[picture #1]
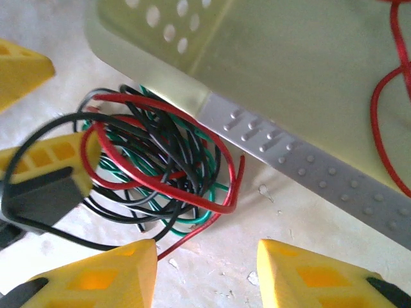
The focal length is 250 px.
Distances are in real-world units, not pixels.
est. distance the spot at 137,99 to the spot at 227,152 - 5.7 cm
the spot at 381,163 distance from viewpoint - 13.5 cm
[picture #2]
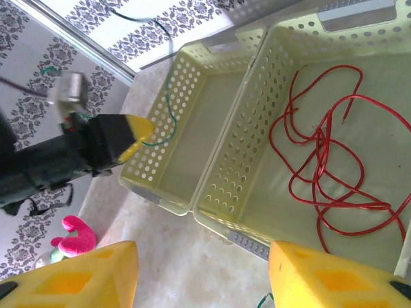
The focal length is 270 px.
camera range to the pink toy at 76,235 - 55.9 cm
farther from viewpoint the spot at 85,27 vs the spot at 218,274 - the spot at 85,27
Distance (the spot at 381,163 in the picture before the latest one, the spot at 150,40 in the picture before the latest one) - 13.8 cm
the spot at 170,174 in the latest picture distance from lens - 51.5 cm
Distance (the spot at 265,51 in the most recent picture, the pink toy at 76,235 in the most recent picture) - 51.3 cm
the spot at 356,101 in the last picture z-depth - 33.1 cm
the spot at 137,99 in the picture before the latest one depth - 12.8 cm
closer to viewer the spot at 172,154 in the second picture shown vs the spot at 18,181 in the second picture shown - the spot at 18,181 in the second picture shown
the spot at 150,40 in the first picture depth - 12.7 cm
